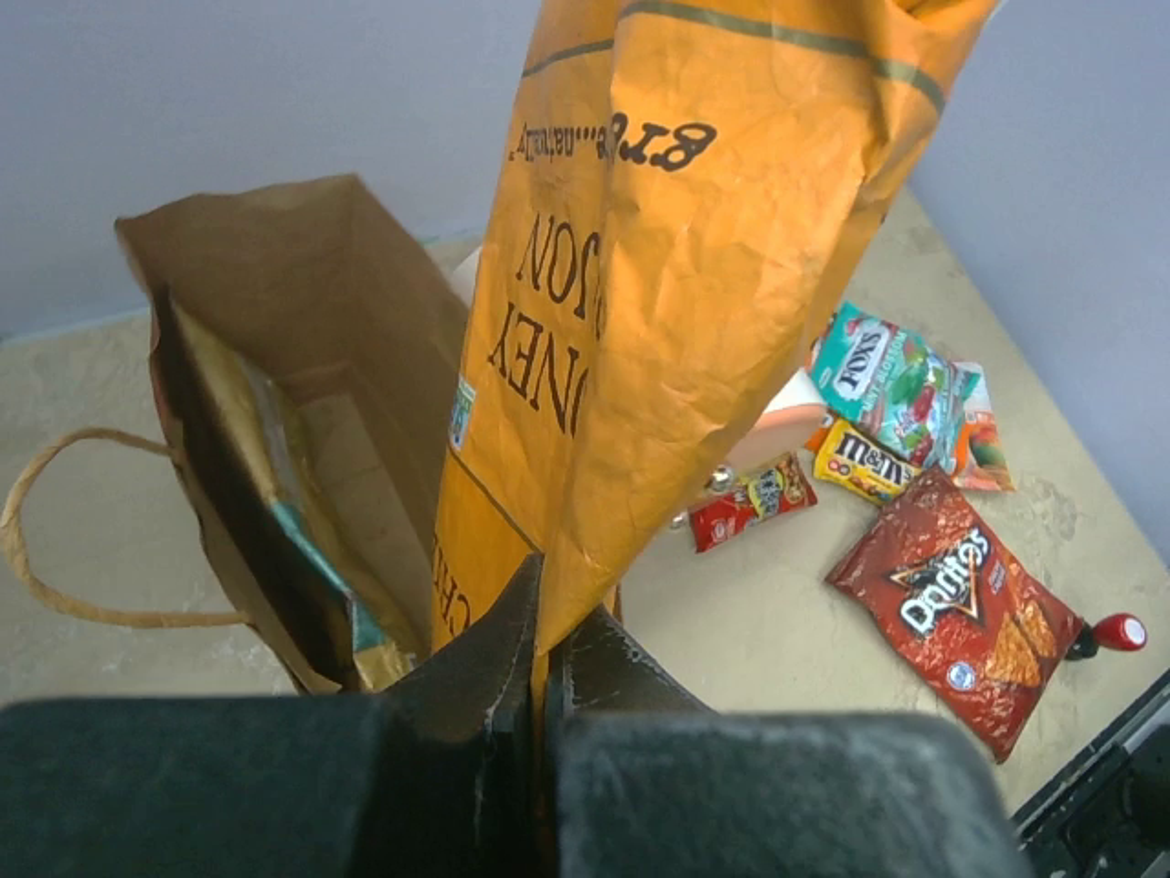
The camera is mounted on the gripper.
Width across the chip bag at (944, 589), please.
Approx. 21.2 centimetres.
